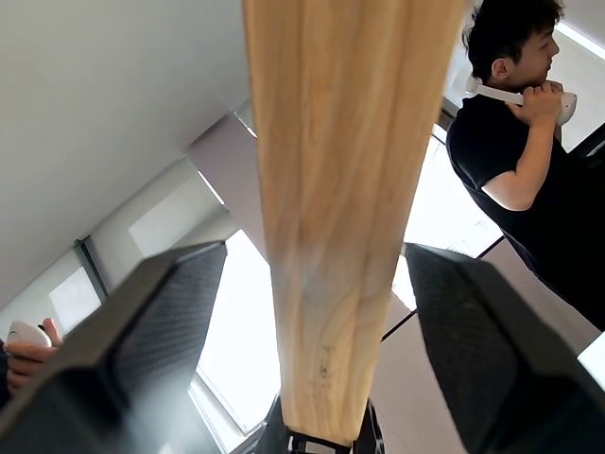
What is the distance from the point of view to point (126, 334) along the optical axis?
0.056 metres

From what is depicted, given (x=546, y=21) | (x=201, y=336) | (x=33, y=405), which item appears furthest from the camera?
(x=546, y=21)

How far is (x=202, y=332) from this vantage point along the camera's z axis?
0.285 ft

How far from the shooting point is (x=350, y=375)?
0.113m

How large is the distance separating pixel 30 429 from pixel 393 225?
82 millimetres

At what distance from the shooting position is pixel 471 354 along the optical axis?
2.46 inches

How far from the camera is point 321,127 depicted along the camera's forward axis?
6.3 centimetres

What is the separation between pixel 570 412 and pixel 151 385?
0.260 ft

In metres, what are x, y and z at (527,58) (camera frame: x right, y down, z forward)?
(0.599, -0.498, 0.779)

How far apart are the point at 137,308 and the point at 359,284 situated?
5.9 centimetres

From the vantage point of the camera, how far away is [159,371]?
2.63 inches

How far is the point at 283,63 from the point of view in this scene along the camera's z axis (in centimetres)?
5.7

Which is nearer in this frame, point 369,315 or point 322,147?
point 322,147

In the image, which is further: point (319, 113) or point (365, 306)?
point (365, 306)

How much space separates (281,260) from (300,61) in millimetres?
51

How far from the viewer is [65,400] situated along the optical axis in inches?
1.95

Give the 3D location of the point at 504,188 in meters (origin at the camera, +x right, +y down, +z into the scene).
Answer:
(0.544, -0.142, 0.799)

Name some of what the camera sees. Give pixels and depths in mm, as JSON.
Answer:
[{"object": "wooden bar", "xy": [340, 188], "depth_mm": 72}]
